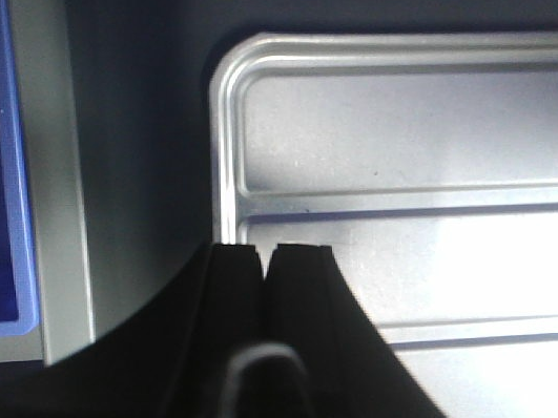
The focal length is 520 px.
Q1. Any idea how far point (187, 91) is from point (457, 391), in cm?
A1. approx 13.1 cm

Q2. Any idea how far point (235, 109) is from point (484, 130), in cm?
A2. approx 7.3 cm

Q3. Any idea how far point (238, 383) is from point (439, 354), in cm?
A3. approx 11.8 cm

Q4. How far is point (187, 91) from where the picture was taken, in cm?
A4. Around 14.2 cm.

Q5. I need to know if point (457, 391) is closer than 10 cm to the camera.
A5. no

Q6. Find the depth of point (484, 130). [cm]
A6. Roughly 15.3 cm from the viewpoint.

